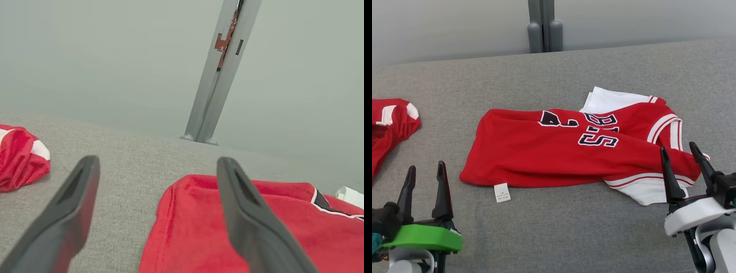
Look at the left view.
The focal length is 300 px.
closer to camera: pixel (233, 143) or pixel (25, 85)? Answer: pixel (25, 85)
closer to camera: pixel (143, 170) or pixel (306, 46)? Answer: pixel (143, 170)
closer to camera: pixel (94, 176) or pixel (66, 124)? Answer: pixel (94, 176)
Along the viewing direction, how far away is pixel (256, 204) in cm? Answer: 8.7 cm
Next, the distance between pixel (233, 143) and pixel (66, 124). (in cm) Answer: 50.5 cm
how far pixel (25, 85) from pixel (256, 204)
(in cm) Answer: 71.8 cm
